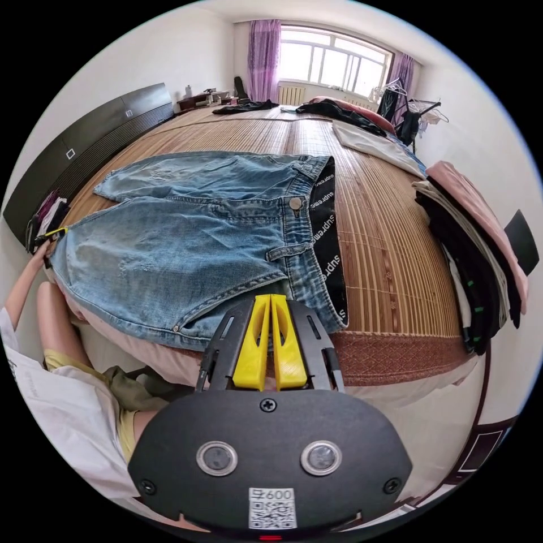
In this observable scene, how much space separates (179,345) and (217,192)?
0.380m

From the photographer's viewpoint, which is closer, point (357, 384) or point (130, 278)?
point (357, 384)

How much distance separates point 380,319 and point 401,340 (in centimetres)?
6.1

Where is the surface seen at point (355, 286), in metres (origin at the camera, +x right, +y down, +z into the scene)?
(0.153, 0.013, 0.271)

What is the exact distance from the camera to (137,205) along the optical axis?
37.8 cm

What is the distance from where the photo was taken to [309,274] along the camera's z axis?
249 millimetres

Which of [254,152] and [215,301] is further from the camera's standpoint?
[254,152]

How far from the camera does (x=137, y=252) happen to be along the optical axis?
313 millimetres

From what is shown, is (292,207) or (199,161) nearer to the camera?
(292,207)

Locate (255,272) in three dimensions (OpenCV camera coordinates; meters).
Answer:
(-0.026, -0.011, 0.266)

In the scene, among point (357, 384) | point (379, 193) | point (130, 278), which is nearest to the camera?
point (357, 384)

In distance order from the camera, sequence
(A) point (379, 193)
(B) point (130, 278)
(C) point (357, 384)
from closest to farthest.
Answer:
(C) point (357, 384), (B) point (130, 278), (A) point (379, 193)

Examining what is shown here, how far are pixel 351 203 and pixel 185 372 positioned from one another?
20.98 inches

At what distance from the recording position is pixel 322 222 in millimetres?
310

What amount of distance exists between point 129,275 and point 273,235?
0.347 m

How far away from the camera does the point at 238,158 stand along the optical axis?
0.487 metres

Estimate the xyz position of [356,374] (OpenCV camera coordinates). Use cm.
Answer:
(13.3, 15.0, 20.8)

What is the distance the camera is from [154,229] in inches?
13.34

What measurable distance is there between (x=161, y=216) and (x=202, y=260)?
22.1 centimetres

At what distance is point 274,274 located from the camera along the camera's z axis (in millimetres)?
259

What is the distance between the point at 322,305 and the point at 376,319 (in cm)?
11.9

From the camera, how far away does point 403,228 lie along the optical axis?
0.350m

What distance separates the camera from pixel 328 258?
10.56 inches
